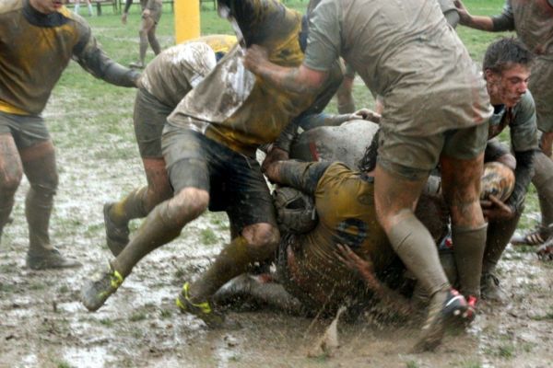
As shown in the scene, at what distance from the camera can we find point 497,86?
37.1 ft

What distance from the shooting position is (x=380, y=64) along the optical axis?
10.3 m

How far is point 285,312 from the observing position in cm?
1202

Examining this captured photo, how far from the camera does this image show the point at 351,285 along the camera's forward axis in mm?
11352

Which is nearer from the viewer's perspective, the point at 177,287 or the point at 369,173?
the point at 369,173

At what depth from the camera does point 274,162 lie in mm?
12047

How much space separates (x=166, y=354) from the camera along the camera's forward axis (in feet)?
35.2

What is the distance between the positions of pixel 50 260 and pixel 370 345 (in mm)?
3921

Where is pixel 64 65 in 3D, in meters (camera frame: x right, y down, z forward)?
(-1.36, -0.76, 14.13)

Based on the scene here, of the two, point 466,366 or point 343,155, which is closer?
point 466,366

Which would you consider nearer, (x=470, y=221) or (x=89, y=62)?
(x=470, y=221)

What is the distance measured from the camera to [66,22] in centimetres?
1382

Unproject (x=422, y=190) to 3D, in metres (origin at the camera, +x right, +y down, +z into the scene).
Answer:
(0.76, 0.04, 11.42)

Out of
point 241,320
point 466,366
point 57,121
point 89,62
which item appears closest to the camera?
point 466,366

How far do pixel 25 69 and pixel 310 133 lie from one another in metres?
2.18

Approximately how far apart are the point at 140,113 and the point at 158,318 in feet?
5.05

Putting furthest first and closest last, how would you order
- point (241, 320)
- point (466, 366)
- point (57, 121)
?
1. point (57, 121)
2. point (241, 320)
3. point (466, 366)

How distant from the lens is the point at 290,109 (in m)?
11.6

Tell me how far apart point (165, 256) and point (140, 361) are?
4073mm

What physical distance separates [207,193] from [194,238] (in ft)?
14.3

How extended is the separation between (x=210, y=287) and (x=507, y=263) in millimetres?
3149

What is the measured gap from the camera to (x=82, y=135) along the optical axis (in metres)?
23.4

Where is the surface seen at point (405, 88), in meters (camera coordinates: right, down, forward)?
(0.60, -0.44, 10.16)
